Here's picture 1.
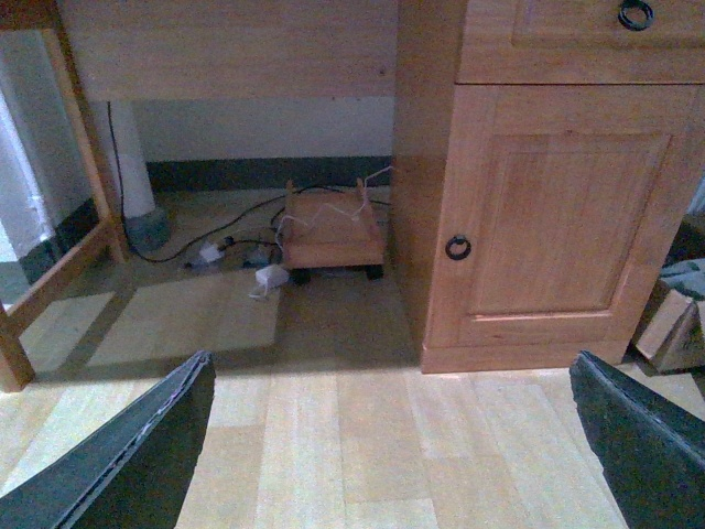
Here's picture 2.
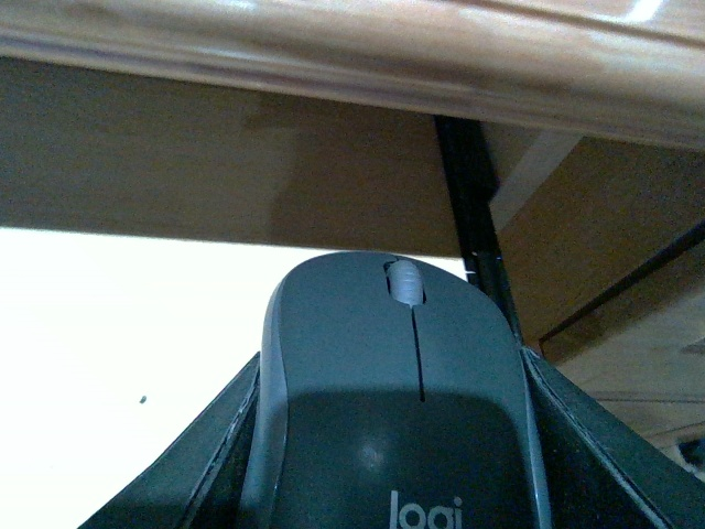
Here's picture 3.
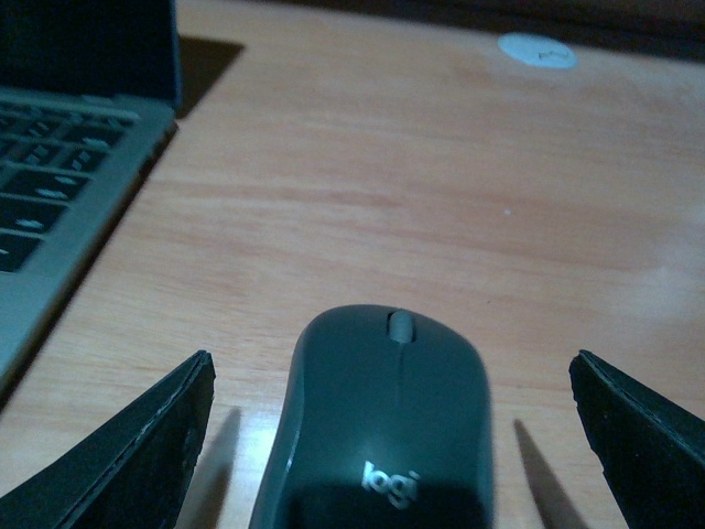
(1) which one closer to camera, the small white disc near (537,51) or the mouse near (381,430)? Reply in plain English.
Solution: The mouse is nearer the lens.
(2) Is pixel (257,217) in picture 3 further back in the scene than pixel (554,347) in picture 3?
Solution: yes
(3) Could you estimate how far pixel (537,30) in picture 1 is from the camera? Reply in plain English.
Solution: Looks like 55 cm.
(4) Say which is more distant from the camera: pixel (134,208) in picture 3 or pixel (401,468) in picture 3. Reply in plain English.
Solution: Farther: pixel (134,208) in picture 3
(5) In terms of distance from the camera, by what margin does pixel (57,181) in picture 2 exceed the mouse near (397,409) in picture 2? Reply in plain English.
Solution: About 8 cm.
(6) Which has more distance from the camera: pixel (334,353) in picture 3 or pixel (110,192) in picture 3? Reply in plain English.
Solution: Pixel (110,192) in picture 3, by depth.
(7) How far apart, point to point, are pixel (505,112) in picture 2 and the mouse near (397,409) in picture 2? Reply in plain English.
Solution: Roughly 7 cm in a straight line.
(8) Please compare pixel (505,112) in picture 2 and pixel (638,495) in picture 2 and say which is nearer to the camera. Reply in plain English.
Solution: The closer one is pixel (638,495) in picture 2.
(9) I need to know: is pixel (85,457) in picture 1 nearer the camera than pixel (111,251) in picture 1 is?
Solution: yes
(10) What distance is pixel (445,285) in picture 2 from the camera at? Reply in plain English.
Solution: Estimated at 10 cm.
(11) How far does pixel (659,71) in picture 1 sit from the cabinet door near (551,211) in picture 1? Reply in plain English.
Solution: ~23 cm
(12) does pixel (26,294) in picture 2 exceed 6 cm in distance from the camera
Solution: yes
